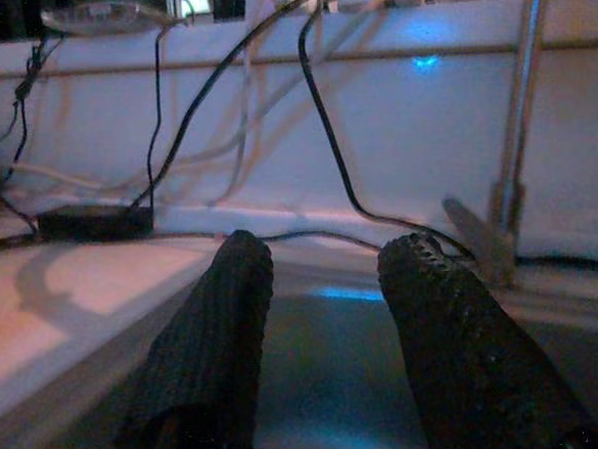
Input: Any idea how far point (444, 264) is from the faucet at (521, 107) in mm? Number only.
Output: 311
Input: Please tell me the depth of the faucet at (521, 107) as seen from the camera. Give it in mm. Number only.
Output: 334
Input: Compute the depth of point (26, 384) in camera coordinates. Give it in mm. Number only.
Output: 259
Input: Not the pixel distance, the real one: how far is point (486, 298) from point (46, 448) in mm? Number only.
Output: 246
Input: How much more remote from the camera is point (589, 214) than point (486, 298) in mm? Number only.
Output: 319
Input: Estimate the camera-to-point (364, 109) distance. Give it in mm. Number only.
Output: 413
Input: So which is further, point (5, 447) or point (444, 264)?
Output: point (5, 447)
